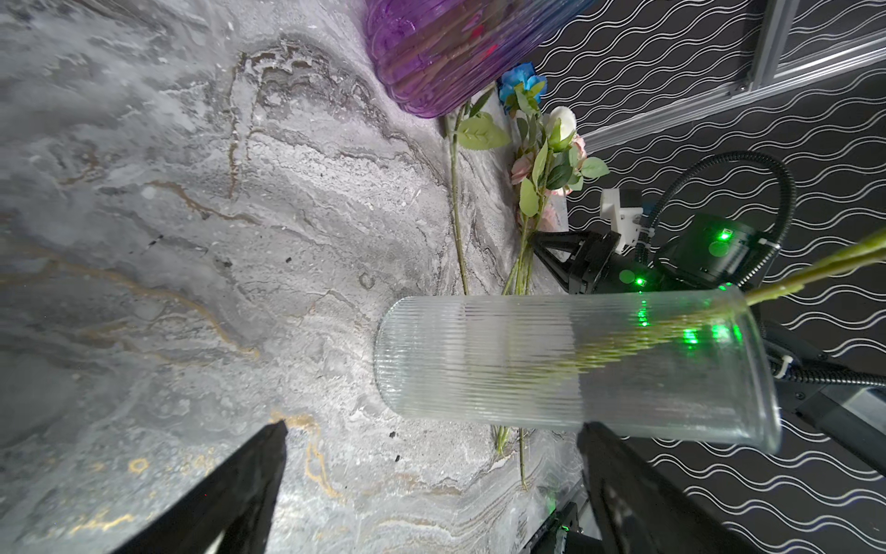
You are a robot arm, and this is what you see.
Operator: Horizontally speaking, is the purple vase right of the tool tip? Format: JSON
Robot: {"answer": true}
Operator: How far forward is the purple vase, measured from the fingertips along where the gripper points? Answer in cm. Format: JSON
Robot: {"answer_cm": 21.5}
